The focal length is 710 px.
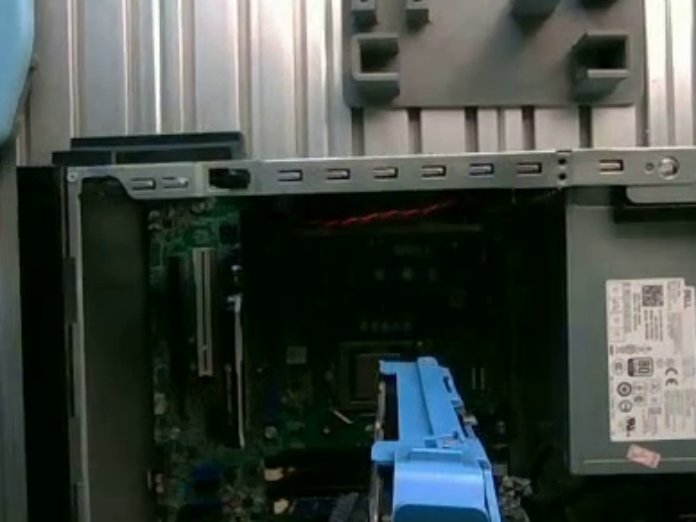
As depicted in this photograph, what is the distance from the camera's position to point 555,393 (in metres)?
0.370

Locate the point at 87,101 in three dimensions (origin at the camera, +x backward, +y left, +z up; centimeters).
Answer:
(-51.0, 18.5, 11.3)

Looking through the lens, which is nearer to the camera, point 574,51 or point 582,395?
point 582,395

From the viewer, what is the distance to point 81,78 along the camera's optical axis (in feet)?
1.682

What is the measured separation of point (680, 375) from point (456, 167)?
0.481ft

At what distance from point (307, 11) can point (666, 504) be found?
1.385ft

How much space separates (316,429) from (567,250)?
23.2 centimetres

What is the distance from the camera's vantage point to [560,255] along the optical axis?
345 millimetres

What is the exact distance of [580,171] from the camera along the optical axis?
319 millimetres

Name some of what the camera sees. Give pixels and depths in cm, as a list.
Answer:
- grey power supply [652, 347]: 33.2 cm

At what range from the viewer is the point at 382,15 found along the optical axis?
1.587 ft

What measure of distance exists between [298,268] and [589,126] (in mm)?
224

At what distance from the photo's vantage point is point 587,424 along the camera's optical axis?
13.19 inches

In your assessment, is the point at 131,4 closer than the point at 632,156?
No

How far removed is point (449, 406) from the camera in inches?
7.95

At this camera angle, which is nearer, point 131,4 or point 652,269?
point 652,269

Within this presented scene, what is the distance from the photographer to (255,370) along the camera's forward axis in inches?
17.20

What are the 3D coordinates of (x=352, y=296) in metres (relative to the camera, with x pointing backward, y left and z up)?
(-0.481, -0.003, -0.024)
